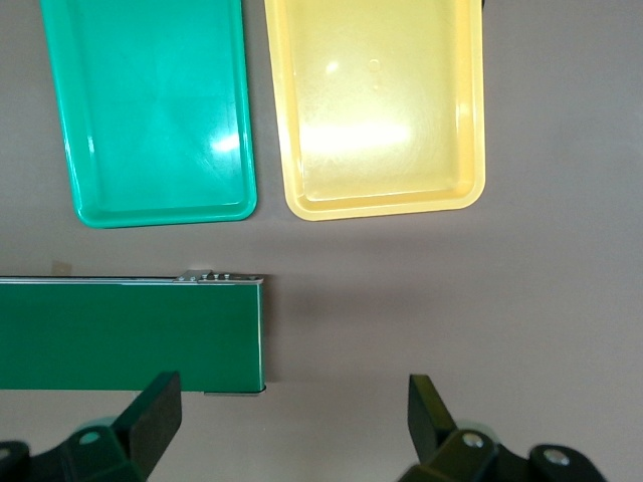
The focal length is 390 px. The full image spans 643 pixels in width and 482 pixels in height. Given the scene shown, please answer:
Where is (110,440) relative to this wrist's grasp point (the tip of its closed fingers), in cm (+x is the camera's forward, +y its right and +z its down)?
(-5.7, -4.9, -0.5)

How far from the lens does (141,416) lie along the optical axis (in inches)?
4.64

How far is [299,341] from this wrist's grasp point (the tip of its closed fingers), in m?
0.426

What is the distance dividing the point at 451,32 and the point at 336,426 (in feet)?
1.925

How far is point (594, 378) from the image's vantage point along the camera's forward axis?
57.9 cm

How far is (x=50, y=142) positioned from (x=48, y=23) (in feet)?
0.493

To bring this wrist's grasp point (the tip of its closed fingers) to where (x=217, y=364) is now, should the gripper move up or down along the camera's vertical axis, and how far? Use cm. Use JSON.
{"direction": "down", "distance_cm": 10.2}

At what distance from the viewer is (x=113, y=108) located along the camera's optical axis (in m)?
0.531

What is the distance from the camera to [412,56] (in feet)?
1.670

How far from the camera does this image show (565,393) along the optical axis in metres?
0.585

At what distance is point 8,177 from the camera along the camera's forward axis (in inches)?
21.61

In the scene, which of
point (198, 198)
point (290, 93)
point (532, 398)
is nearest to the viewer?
point (290, 93)

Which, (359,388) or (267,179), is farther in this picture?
(359,388)

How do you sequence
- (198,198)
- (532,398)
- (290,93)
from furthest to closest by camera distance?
(532,398) > (198,198) > (290,93)

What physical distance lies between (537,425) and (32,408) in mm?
787

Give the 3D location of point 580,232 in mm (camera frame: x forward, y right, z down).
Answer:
(544, 362, -14)

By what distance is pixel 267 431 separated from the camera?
23.80 inches

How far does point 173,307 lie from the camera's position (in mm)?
504

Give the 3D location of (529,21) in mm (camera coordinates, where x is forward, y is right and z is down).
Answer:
(500, 267, -287)

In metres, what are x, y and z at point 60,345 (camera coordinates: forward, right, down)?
(0.513, -0.351, 0.138)

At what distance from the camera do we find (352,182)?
0.539 m

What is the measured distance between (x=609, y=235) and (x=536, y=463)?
1.882ft

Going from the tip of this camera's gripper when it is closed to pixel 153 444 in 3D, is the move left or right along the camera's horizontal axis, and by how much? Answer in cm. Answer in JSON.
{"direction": "left", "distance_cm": 4.5}

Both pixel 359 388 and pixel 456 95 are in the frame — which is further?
pixel 359 388

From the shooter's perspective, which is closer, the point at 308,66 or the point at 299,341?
the point at 308,66

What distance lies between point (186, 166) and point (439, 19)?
0.390 meters

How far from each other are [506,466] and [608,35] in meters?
0.610
